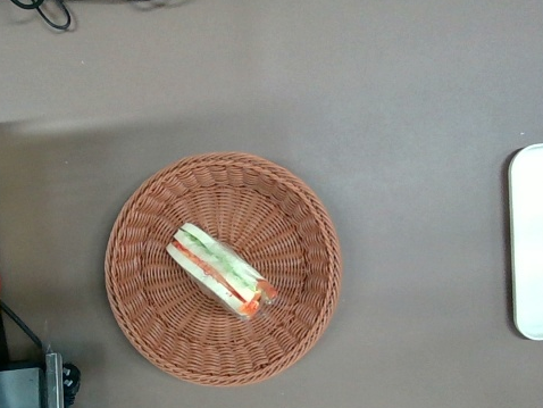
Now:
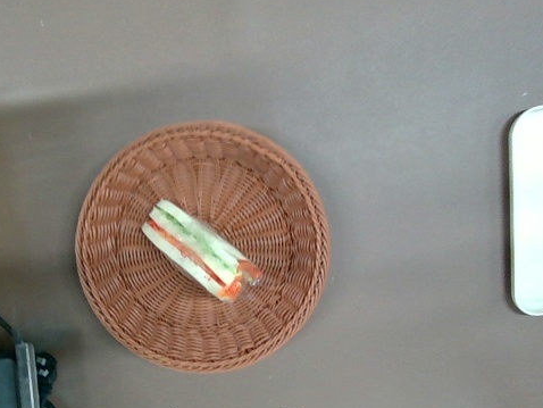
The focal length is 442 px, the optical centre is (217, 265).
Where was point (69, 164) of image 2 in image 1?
[101, 188]
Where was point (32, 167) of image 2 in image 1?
[66, 190]
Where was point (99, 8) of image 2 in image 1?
[134, 49]
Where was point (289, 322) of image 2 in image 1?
[302, 339]
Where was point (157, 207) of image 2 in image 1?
[181, 229]
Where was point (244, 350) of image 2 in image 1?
[259, 366]
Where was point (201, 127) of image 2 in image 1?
[225, 158]
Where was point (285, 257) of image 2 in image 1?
[299, 279]
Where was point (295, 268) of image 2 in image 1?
[309, 289]
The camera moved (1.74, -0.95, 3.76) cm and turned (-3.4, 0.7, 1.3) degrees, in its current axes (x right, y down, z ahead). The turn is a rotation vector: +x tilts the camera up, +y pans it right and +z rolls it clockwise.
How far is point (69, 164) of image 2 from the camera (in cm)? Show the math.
Same point in image 1: (101, 188)
Lens distortion: small
Without the rotation = (101, 188) rotated by (3.4, -0.7, -1.3) degrees = (92, 163)
Shift in x = 92 − 69 = 23 px
Pixels from centre = 92 − 217 = -125 px
Depth = (focal length × move right − pixels from centre × move ahead) / shift = (442 × 1.74 − (-125) × 3.76) / 23 = (769.08 − (-470)) / 23 = 1239.08 / 23 = 53.9 cm
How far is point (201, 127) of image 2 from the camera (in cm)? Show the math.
Same point in image 1: (225, 158)
Lens distortion: small
Without the rotation = (225, 158) rotated by (3.4, -0.7, -1.3) degrees = (217, 130)
Shift in x = 217 − 201 = 16 px
Pixels from centre = 217 − 217 = 0 px
Depth = (focal length × move right − pixels from centre × move ahead) / shift = (442 × 1.74 − 0 × 3.76) / 16 = (769.08 − 0) / 16 = 769.08 / 16 = 48.1 cm
